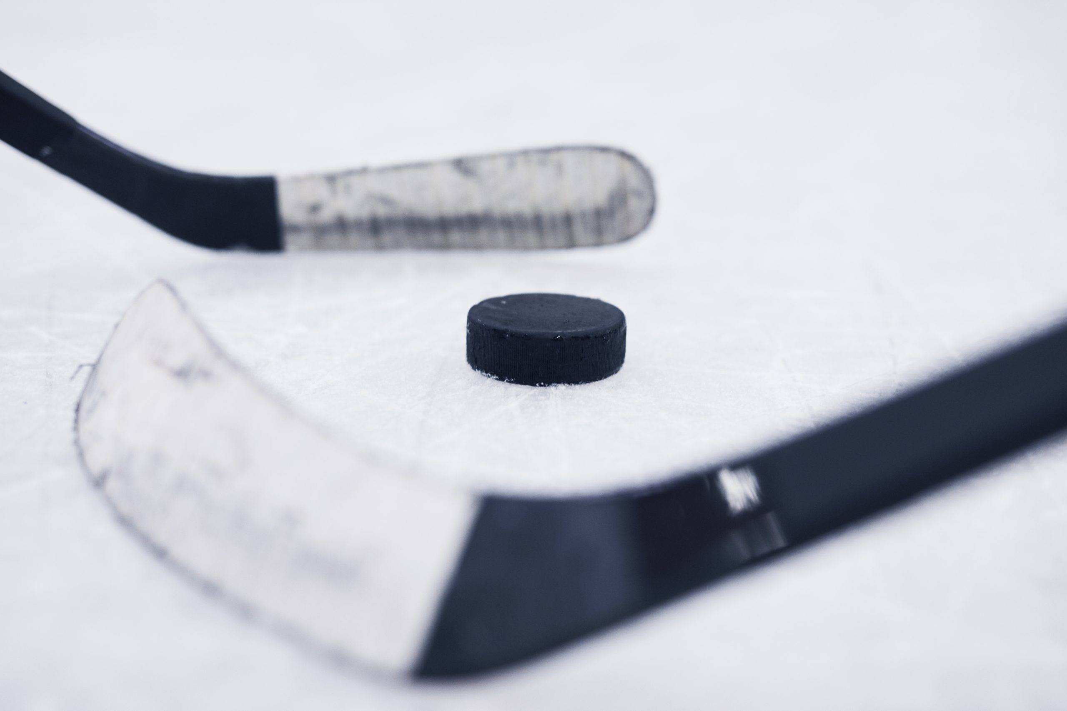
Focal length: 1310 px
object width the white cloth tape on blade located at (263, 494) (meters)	0.06
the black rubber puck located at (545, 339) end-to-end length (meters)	0.08
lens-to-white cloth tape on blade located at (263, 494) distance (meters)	0.44
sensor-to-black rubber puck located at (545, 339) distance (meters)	0.62
